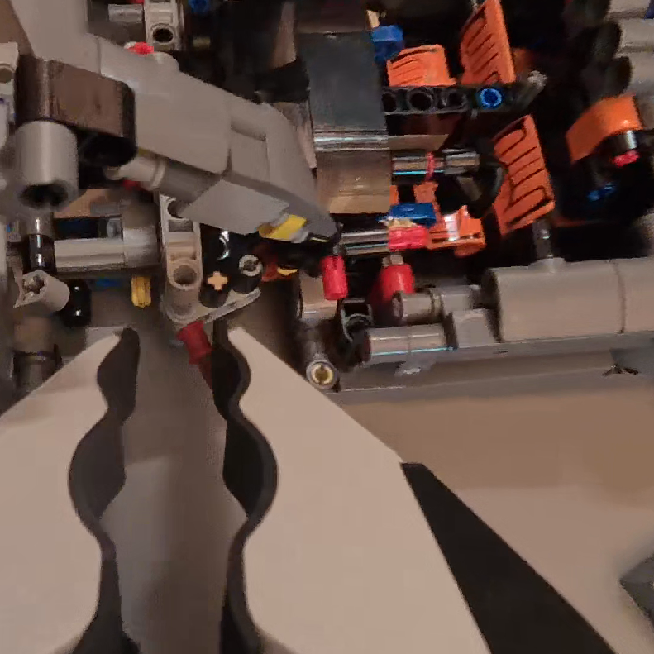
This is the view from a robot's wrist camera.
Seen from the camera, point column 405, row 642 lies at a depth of 2.8 inches.
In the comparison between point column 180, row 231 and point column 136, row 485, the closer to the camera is point column 180, row 231.
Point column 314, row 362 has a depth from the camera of 5.9 inches.
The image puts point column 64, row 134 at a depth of 3.4 inches.
